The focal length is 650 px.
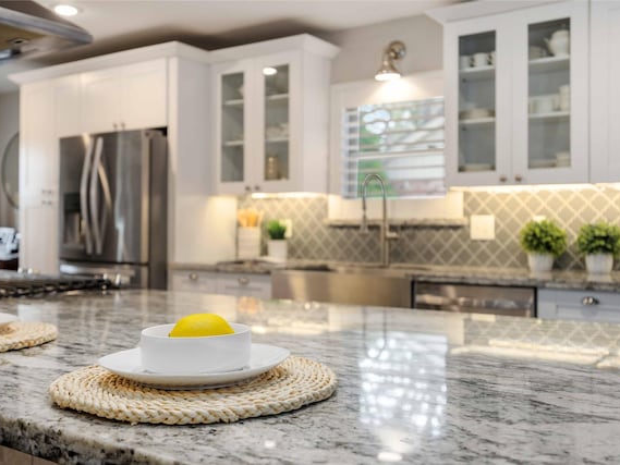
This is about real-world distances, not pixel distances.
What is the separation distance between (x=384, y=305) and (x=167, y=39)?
257 centimetres

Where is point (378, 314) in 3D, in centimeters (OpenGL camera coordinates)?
(18, -21, -170)

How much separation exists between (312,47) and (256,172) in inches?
34.2

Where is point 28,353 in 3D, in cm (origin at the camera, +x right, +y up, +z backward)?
(-49, -21, -115)

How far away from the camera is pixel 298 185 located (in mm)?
4072

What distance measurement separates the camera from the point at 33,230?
5034 millimetres

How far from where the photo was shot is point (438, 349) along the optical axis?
119 centimetres

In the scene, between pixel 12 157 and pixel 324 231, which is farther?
pixel 12 157

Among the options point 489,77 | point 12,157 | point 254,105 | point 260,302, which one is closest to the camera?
point 260,302

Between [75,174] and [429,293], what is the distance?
107 inches

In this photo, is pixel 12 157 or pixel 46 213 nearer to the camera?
pixel 46 213

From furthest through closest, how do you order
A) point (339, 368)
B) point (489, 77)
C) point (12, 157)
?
point (12, 157)
point (489, 77)
point (339, 368)

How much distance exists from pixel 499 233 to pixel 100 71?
9.78ft

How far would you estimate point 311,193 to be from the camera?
4.15 metres

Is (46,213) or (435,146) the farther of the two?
(46,213)

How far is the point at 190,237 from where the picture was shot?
4.39 m

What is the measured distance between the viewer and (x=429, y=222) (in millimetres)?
3916

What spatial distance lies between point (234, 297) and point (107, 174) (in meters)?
2.59

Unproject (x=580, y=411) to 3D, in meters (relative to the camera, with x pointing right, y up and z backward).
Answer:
(0.32, -0.21, -0.77)

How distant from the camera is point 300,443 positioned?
2.18 ft

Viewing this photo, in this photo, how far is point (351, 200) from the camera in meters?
4.23

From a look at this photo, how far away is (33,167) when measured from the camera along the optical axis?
5113 millimetres

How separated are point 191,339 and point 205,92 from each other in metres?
3.87
